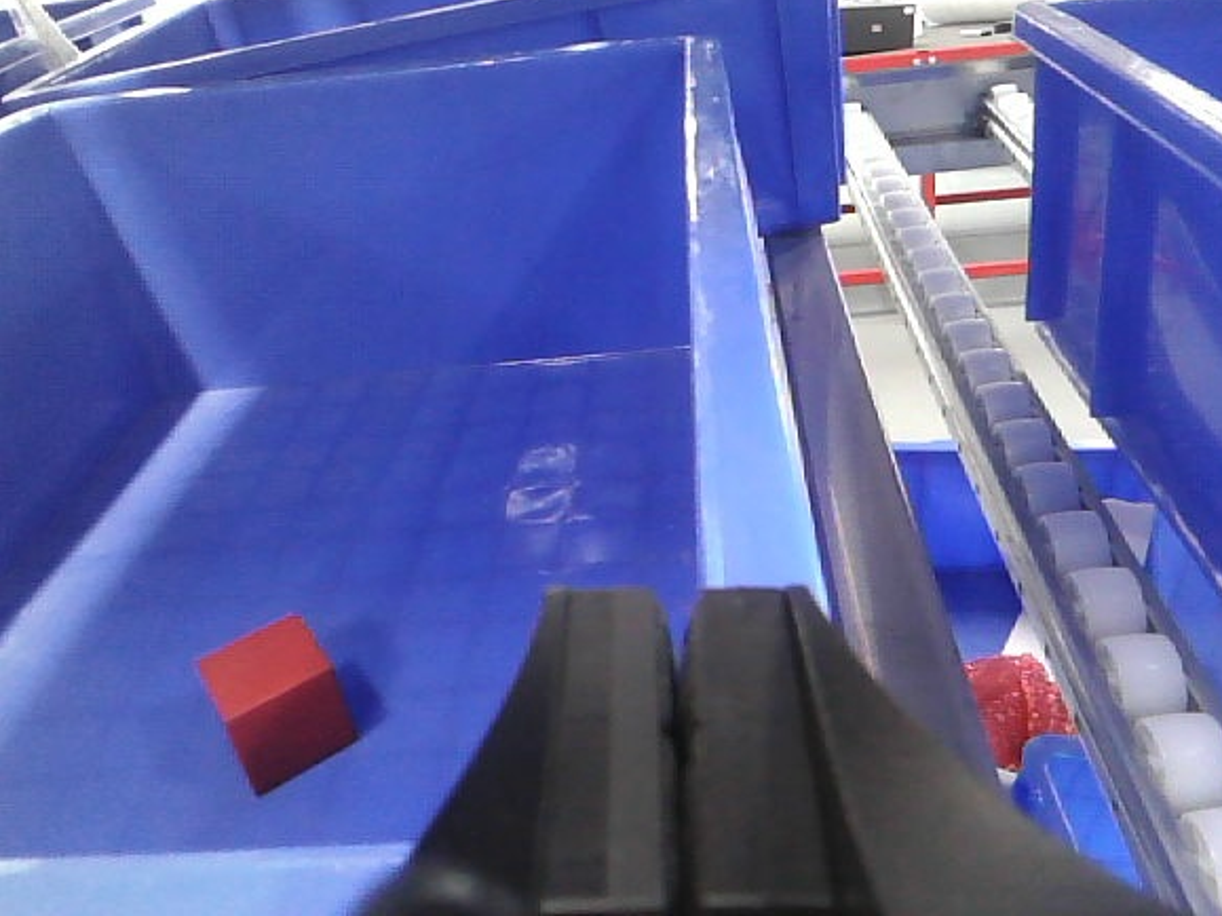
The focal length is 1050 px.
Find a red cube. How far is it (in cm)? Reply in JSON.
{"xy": [277, 697], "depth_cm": 33.4}
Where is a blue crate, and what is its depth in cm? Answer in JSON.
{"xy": [727, 326], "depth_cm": 23.6}
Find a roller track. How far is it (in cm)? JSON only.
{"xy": [1052, 516], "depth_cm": 43.0}
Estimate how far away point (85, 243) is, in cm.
53.0
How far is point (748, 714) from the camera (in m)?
0.091
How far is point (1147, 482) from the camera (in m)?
0.429
